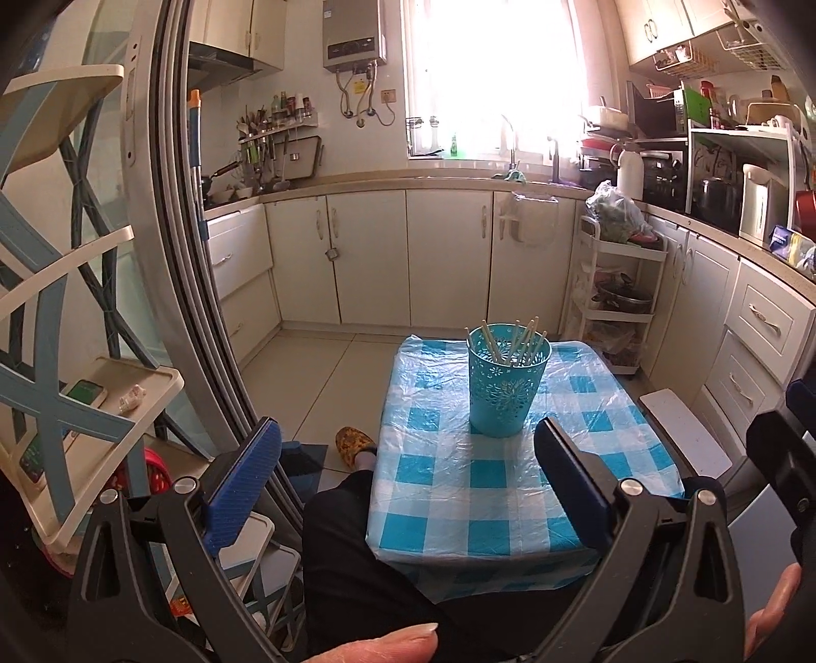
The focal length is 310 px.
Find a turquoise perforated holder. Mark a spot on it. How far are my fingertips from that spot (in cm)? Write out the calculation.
Where the fingertips would meet: pixel (405, 413), depth ≈ 13.1 cm
Turquoise perforated holder: pixel (507, 387), depth ≈ 43.1 cm
Ahead = object depth − fingertip depth = 43.1 − 13.1 = 30.0 cm
Right of the fingertips ≈ 14.6 cm
Down from the fingertips ≈ 4.5 cm
Distance = √(ahead² + right² + down²) = √(30.0² + 14.6² + 4.5²) = 33.7 cm
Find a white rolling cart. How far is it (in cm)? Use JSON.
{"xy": [614, 315], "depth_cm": 105.3}
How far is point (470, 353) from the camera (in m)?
0.456
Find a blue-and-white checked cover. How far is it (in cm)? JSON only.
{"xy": [449, 489], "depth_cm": 40.9}
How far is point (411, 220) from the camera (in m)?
1.294
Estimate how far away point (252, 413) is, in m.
0.480
